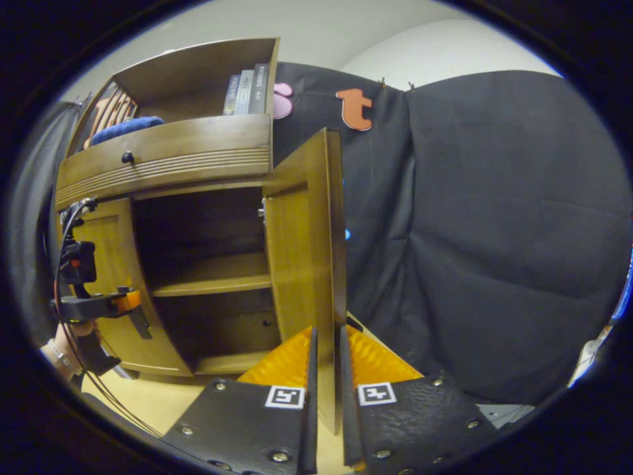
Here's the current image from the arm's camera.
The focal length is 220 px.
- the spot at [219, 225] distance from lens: 625 mm
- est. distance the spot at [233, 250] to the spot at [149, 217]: 325 mm
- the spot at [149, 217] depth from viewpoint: 527 mm
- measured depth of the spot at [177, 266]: 492 mm
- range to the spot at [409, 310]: 1028 mm
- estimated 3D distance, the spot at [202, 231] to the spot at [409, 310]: 1087 mm
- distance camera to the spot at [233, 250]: 653 mm
